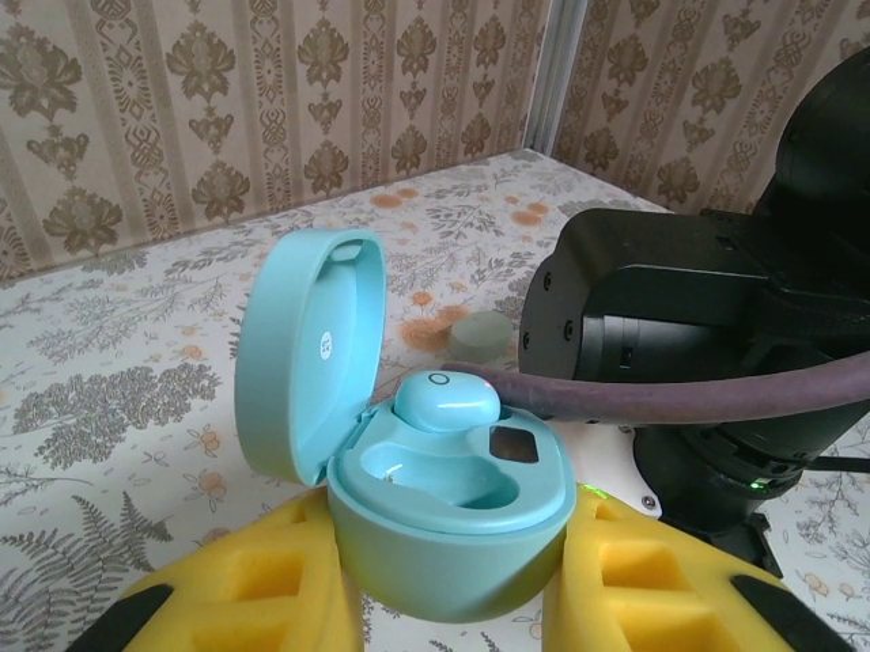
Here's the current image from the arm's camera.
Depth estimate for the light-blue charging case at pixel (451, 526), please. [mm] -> 67 mm.
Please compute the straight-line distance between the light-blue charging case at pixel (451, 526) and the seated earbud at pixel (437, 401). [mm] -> 33 mm.
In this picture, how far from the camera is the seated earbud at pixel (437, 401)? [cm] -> 9.8 cm.
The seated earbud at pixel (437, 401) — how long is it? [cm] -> 2.0 cm.
